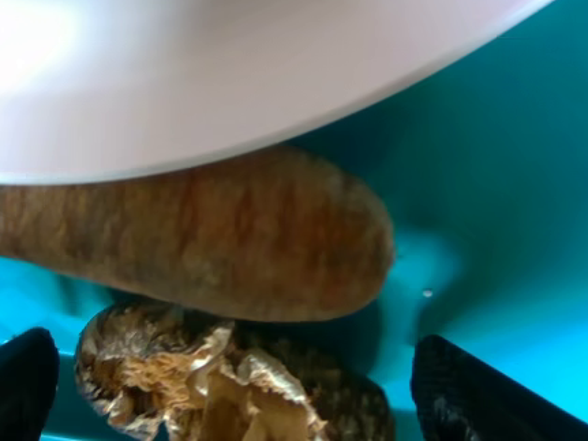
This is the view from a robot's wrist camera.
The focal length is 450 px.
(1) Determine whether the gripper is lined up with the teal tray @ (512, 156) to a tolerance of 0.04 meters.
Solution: no
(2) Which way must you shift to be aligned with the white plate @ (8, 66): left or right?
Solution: left
